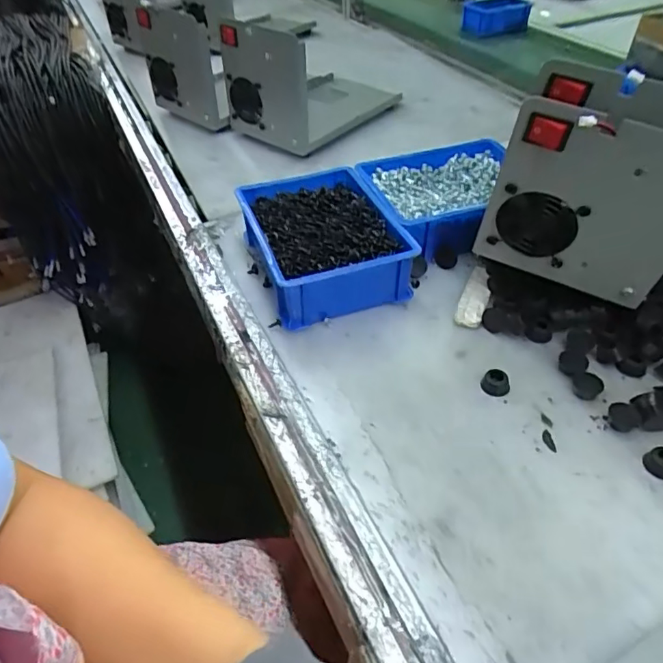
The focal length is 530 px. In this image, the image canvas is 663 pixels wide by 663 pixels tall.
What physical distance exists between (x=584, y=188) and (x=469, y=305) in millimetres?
154

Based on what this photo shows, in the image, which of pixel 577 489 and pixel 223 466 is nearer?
pixel 577 489

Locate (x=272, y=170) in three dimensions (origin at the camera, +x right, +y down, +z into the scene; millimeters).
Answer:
(-91, -249, 804)

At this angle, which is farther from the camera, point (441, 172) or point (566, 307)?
point (441, 172)

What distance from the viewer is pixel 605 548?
364 mm

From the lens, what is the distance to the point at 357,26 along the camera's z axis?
3.887 feet

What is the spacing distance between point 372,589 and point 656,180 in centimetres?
36.1

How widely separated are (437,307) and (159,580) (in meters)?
0.369

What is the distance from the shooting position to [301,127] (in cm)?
72.7

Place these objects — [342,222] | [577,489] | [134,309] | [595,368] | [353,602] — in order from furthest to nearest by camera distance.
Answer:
[134,309] > [342,222] > [595,368] > [577,489] > [353,602]

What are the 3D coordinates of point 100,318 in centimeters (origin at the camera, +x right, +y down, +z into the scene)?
(-55.6, -3.3, 126.2)

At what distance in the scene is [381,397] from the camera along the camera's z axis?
18.41 inches

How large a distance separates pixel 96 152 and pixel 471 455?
897 millimetres

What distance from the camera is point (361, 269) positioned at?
493 millimetres

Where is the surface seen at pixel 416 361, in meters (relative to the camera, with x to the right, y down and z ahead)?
(0.081, 0.029, 0.500)

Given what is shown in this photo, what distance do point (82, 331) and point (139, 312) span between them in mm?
218

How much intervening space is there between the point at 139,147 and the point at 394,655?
2.449 feet

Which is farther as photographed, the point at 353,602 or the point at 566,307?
the point at 566,307

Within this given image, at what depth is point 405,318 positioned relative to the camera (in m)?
0.544

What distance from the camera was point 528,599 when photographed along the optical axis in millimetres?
344

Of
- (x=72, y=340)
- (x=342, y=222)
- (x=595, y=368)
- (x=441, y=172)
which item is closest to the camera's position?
(x=595, y=368)

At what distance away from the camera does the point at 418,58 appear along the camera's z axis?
108.2 centimetres

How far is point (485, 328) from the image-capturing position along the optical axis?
0.518 m
